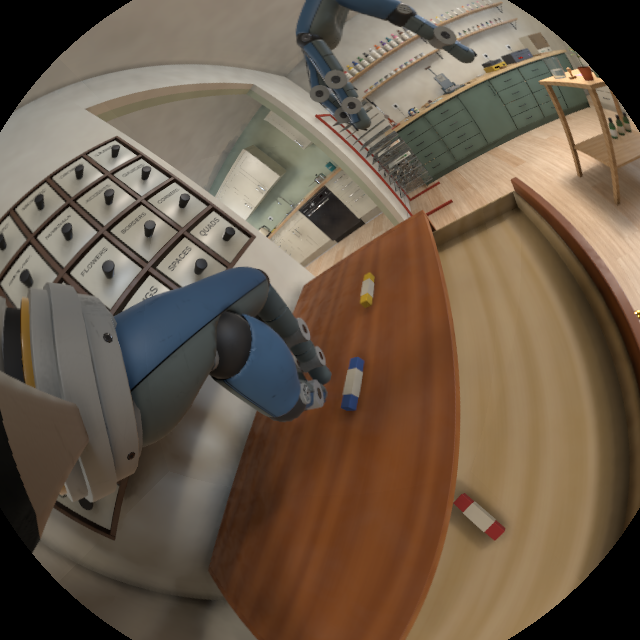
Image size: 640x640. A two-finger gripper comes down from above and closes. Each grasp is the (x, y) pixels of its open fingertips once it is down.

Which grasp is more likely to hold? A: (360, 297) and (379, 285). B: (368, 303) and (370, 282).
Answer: A

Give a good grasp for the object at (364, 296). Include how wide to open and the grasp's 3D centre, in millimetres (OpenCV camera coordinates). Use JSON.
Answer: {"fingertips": [[357, 297], [382, 286]], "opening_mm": 53, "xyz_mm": [84, -47, 370]}

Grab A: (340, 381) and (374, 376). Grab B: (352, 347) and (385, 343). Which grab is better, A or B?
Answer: A

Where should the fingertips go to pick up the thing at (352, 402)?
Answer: [[340, 398], [370, 373]]

